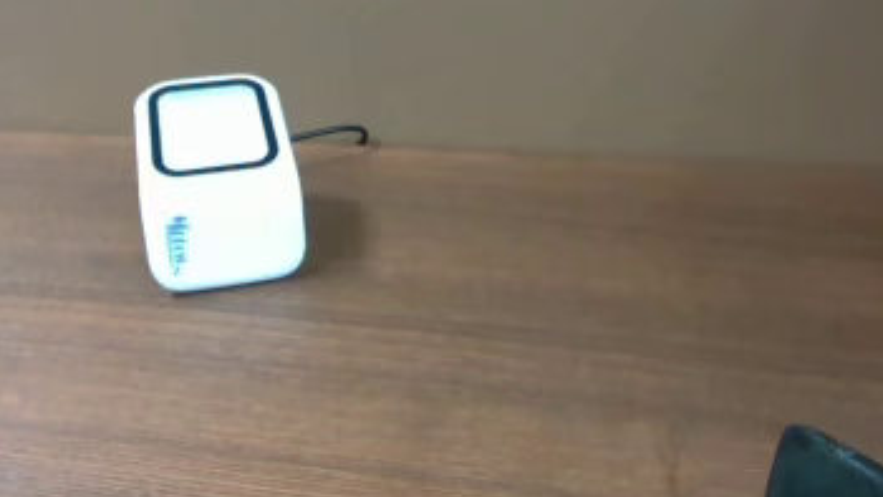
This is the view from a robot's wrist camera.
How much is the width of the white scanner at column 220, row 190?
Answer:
0.090 metres
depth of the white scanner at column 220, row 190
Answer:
0.462 metres
